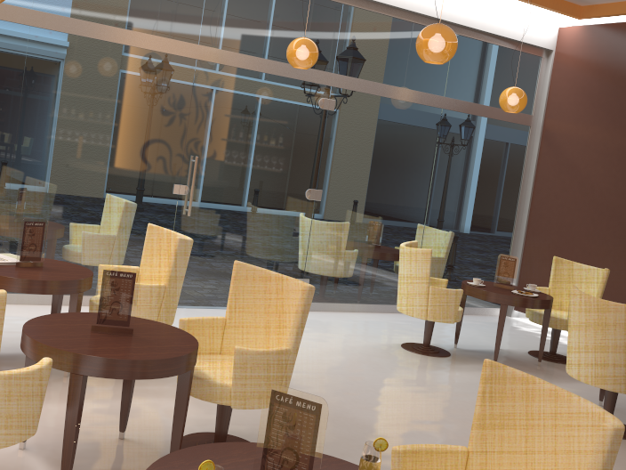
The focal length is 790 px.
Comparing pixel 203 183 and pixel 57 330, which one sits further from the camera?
pixel 203 183

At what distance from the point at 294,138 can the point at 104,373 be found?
5240 millimetres

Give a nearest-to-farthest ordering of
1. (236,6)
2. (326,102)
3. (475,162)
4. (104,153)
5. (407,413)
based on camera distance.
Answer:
(407,413), (104,153), (236,6), (326,102), (475,162)

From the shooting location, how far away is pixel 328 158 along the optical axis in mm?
8707

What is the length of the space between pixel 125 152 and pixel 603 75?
19.2 feet

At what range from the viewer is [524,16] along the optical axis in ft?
32.4

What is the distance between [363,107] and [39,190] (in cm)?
371

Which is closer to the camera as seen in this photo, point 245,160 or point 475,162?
point 245,160

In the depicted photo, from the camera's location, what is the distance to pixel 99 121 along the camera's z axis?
7.21 meters

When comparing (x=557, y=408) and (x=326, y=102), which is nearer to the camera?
(x=557, y=408)

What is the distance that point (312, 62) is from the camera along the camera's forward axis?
7.16 meters

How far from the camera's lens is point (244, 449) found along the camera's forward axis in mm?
2704

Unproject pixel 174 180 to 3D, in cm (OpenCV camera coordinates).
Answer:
(-137, -54, 773)

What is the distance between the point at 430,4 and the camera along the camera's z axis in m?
9.05

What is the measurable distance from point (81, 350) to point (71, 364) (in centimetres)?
8

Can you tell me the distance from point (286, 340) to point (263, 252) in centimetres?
395

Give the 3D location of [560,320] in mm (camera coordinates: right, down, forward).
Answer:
(2459, 848, 8109)

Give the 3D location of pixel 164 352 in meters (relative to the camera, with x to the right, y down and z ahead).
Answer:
(-0.71, 0.56, 3.75)

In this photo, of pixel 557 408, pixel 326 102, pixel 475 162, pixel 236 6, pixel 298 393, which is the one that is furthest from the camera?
pixel 475 162

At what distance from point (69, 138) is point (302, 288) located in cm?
378

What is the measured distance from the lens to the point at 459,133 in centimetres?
971

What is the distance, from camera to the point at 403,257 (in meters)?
7.63

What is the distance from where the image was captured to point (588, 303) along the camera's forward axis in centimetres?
589
